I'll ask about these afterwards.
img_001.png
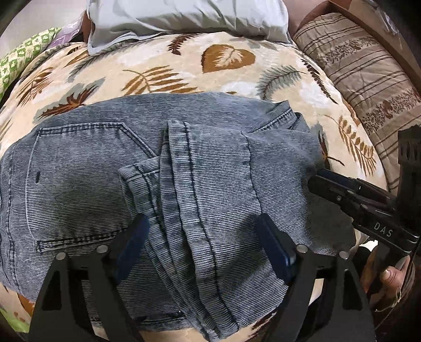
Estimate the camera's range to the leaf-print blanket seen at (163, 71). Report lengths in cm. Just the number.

22.8

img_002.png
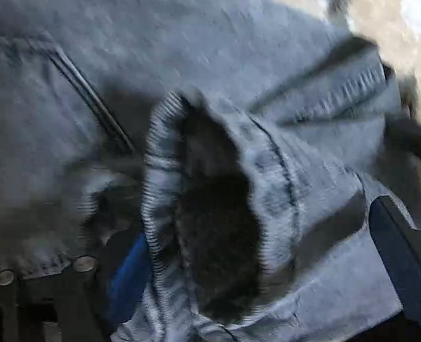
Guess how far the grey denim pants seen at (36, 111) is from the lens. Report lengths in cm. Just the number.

11.7

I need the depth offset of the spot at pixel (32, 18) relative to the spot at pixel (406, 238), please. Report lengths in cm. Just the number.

2.8

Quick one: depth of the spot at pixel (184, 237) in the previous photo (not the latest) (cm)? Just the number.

10.6

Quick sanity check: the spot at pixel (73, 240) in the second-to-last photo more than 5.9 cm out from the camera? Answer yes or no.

Yes.

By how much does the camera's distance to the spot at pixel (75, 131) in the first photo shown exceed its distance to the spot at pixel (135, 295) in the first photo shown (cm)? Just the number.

2.8

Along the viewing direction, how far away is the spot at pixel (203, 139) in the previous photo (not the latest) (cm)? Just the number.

12.5

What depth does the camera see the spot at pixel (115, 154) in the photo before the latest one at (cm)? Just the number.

12.1

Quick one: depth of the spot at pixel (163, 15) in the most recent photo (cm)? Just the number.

13.1

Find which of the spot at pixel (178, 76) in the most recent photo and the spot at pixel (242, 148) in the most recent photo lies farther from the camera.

spot at pixel (178, 76) in the most recent photo

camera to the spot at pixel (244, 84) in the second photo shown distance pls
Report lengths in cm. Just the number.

15.3

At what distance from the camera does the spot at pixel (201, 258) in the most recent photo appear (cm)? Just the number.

11.2

